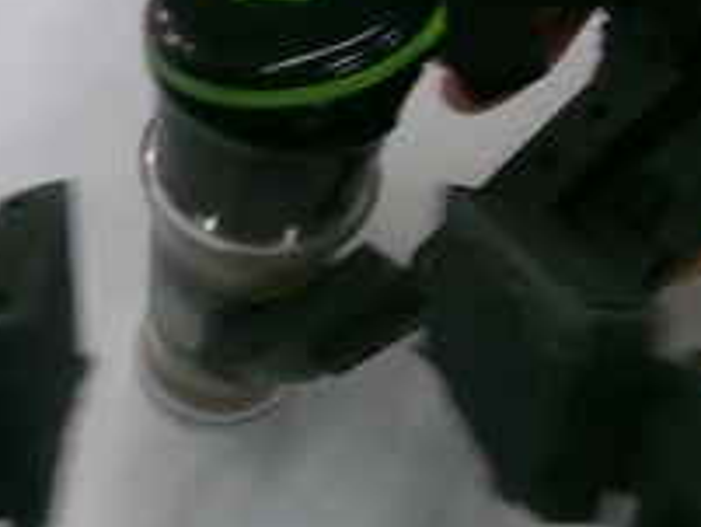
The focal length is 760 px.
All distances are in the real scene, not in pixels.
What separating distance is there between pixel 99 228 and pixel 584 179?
136 mm

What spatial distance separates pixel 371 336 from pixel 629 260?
0.146 feet

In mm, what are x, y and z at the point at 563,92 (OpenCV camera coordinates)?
(72, -59, 287)

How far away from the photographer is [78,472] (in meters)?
0.17

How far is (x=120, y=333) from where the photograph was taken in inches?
7.58

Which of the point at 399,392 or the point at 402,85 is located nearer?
the point at 402,85

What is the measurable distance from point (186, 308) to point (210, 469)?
54 mm

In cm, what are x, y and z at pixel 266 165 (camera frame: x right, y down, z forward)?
(-1.2, -1.4, 10.7)

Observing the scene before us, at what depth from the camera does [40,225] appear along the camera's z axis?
0.09m

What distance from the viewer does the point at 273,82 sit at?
0.328 feet

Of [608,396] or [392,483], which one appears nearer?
[608,396]

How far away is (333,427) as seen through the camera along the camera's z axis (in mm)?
193

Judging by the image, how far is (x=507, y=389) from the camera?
9.5 cm

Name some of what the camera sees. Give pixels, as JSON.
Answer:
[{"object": "green ring", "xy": [312, 92]}, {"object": "glass jar", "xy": [266, 186]}]

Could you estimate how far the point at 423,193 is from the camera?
245mm

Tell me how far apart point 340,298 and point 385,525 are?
0.07m

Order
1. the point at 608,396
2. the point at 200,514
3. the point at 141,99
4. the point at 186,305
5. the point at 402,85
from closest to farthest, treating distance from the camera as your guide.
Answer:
1. the point at 608,396
2. the point at 402,85
3. the point at 186,305
4. the point at 200,514
5. the point at 141,99

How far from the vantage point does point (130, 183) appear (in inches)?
8.69
